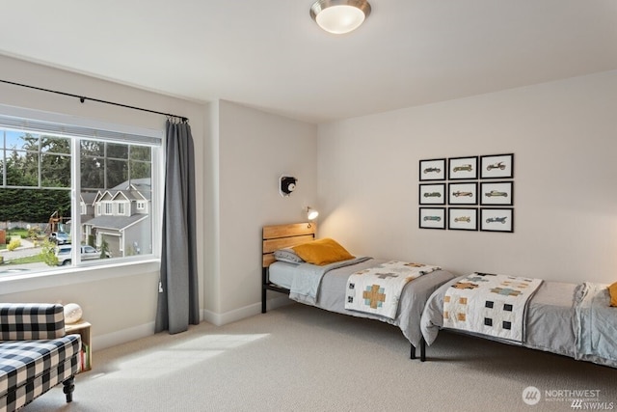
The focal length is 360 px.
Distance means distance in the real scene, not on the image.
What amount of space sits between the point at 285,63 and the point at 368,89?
1024 mm

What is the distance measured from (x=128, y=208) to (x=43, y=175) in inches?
30.5

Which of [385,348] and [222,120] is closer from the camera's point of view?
[385,348]

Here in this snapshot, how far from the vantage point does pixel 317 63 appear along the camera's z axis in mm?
2832

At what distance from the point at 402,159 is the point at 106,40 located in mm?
3164

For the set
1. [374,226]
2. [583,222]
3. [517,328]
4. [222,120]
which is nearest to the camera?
[517,328]

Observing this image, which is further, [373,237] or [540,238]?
[373,237]

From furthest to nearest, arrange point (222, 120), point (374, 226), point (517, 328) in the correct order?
point (374, 226)
point (222, 120)
point (517, 328)

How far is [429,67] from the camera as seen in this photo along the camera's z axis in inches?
115

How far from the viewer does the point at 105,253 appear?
341 centimetres

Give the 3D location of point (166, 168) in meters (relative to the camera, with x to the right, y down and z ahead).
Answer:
(-1.44, -0.38, 3.64)

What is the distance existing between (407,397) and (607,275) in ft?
7.01

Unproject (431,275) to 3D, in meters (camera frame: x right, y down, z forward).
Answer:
(1.19, 0.67, 3.49)

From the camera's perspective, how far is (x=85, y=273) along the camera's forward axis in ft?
10.3

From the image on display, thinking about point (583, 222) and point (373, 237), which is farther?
point (373, 237)

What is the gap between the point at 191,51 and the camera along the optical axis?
8.58ft

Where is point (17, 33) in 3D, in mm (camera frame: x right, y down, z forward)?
(-1900, -1128, 2348)

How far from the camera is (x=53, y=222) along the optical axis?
3.10 m

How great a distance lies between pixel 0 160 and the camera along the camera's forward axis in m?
2.80

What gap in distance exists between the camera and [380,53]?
2666 mm

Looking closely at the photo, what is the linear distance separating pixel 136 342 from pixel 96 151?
182 centimetres

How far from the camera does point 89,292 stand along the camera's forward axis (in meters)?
3.16

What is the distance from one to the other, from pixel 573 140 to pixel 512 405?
2352 millimetres
